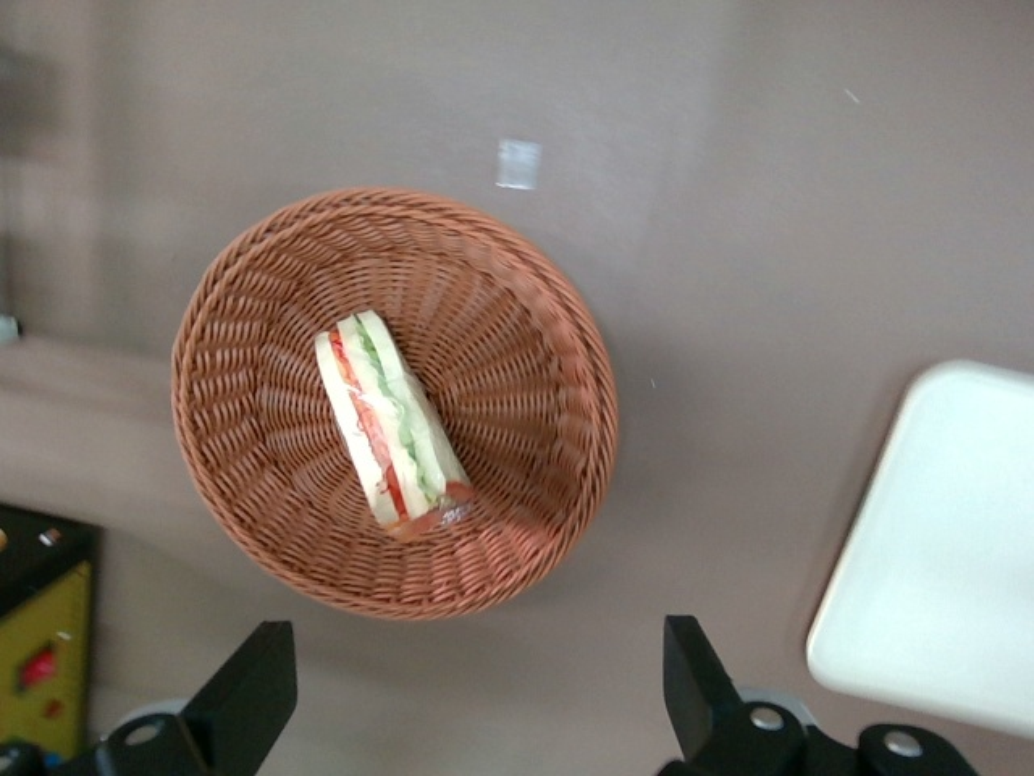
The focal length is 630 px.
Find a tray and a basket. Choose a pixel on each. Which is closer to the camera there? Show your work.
Tray: at (937, 552), depth: about 47.1 cm
Basket: at (228, 324), depth: about 42.0 cm
Compare the depths: 42.0 < 47.1
Answer: basket
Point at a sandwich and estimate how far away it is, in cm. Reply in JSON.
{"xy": [390, 424], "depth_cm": 37.4}
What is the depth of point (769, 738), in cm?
9.7
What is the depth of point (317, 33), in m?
0.41
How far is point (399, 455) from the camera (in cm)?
36.4
